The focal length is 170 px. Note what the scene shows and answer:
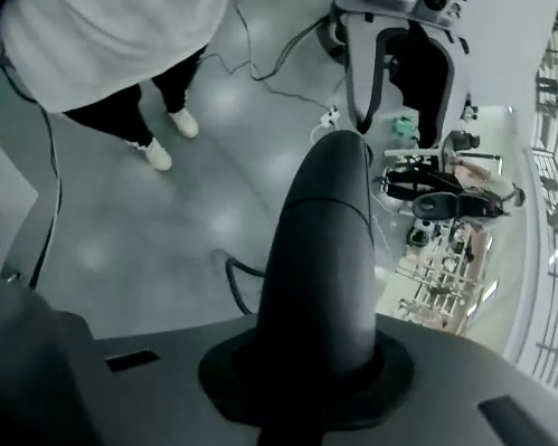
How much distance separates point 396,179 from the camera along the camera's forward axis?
175.9cm

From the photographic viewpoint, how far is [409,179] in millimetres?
1590

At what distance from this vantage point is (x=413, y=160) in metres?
2.157

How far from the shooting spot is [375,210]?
1.997 meters

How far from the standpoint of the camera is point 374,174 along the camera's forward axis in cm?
183.2

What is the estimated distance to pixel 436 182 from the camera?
4.258 feet

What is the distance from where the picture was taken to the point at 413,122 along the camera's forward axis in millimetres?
1702

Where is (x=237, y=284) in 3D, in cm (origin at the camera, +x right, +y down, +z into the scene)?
(-32.5, 46.8, 127.2)

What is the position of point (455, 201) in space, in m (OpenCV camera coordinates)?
(1.677, -0.208, 1.086)

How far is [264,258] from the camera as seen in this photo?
132.8 centimetres

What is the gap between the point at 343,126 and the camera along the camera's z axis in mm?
1384

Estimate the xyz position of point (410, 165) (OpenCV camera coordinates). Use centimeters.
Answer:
(209.8, -94.4, 213.7)
